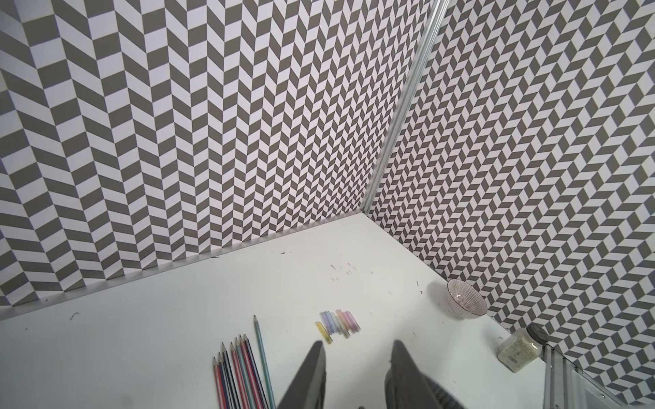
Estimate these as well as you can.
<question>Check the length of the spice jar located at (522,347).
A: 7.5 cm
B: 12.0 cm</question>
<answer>B</answer>
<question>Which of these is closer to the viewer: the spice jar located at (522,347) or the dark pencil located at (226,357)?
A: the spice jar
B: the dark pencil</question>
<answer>B</answer>
